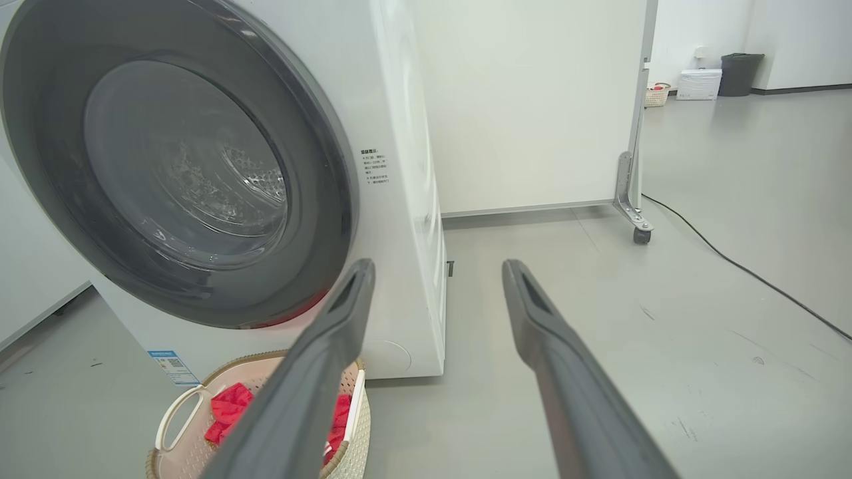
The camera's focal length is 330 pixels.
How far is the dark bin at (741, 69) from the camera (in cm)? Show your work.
True size ≈ 27.6 cm
Endpoints: (739, 96), (743, 53)
Size in pixels = √((743 - 739)² + (96 - 53)²) = 43 px
Distance = focal length × true size / size in pixels = 330 × 27.6 / 43 = 211.8 cm
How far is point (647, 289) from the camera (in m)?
0.78
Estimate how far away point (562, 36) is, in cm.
78.6
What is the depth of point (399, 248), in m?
0.47
